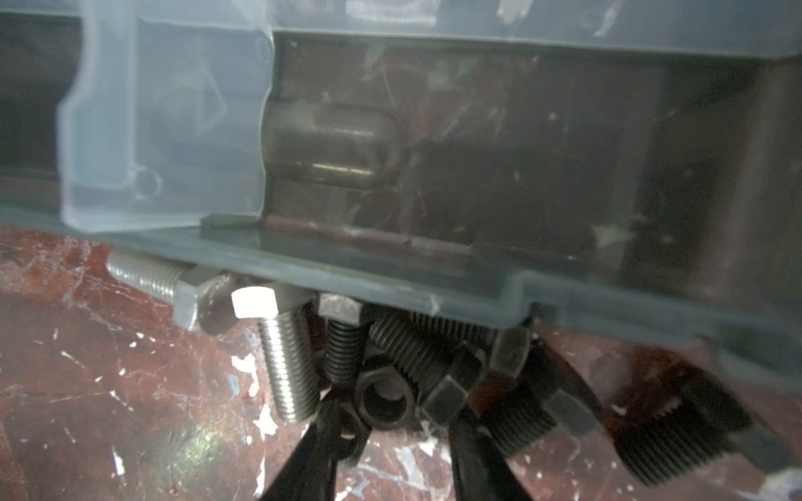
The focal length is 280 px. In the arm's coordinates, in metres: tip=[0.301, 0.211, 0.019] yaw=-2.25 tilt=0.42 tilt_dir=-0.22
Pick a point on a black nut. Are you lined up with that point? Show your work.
Black nut: pixel (384, 403)
Spot straight below the gripper: (387, 413)
Offset right in the image ≈ -0.001 m
Offset up in the image ≈ 0.002 m
Image right, in the arm's axes = (cos(yaw), sin(yaw)) = (cos(-2.25), sin(-2.25)) = (-0.628, -0.778)
Image up, in the arm's axes = (-sin(yaw), cos(yaw)) = (0.778, -0.628)
Move = offset right × image right + offset up × image up = -0.001 × (-0.628, -0.778) + 0.002 × (0.778, -0.628) = (0.002, 0.000) m
Target = tip + move = (0.301, 0.211) + (0.002, 0.000) = (0.303, 0.211) m
Distance to move = √(0.002² + 0.000²) = 0.002 m
Lined up (within 0.02 m)? 0.002 < 0.02, so yes
